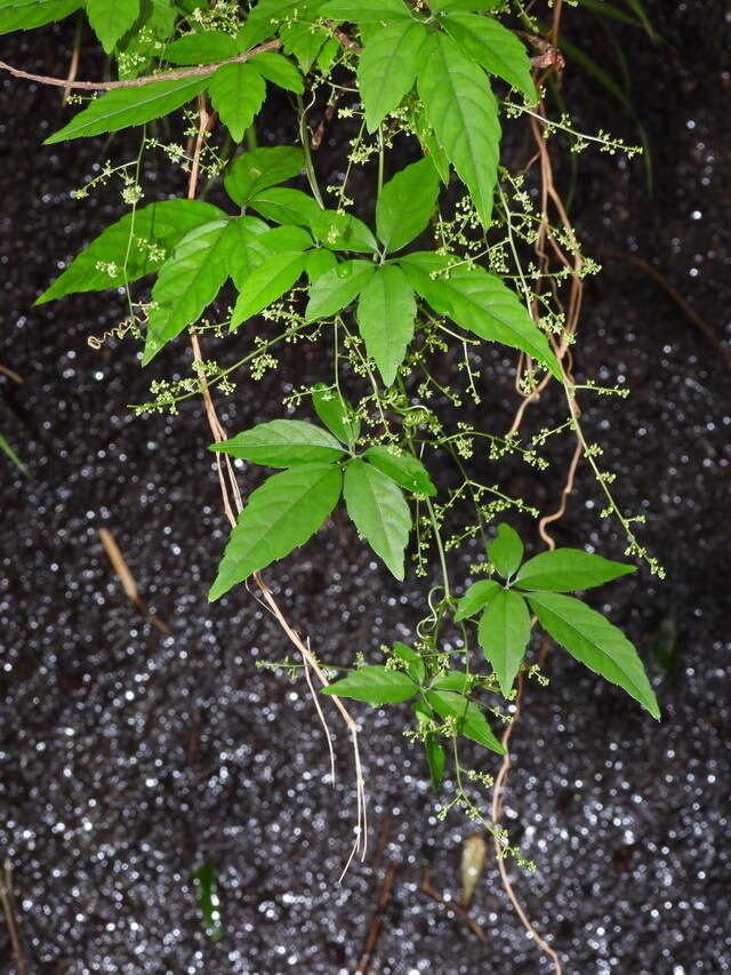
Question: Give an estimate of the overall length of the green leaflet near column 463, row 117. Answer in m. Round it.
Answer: I'd put the green leaflet near column 463, row 117 at 0.07 m.

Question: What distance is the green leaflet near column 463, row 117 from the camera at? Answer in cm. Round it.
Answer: Roughly 55 cm from the viewpoint.

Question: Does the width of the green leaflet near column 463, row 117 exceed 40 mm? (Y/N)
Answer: N

